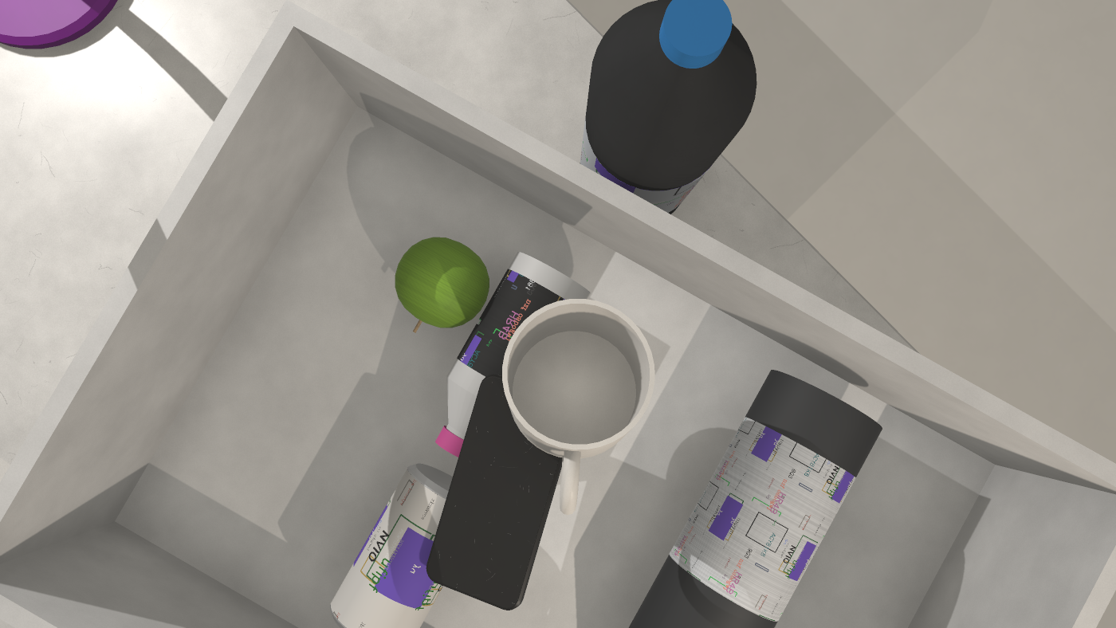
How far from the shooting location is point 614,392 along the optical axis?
582mm

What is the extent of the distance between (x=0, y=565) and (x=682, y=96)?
494 mm

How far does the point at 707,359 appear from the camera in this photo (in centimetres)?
67.7

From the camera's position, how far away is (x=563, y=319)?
0.552 m

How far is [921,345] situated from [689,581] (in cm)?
119.4

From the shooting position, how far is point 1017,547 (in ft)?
1.942

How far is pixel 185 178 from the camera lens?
0.516 metres

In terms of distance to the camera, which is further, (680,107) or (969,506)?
(969,506)

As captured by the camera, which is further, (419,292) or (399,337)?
(399,337)

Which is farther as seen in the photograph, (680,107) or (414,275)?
(414,275)

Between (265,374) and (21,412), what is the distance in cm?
19.4

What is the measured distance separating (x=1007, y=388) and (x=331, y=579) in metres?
1.397

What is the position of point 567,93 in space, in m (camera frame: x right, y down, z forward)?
(0.007, -0.177, 0.691)

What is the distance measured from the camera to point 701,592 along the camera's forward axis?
0.587 meters

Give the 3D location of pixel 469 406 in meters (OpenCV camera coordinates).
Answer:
(-0.063, 0.066, 0.618)

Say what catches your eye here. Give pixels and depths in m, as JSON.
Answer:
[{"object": "mug", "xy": [577, 382], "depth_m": 0.584}, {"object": "can", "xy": [396, 558], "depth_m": 0.605}]

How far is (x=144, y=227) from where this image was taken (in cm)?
68.5

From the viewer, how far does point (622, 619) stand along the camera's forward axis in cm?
66.7
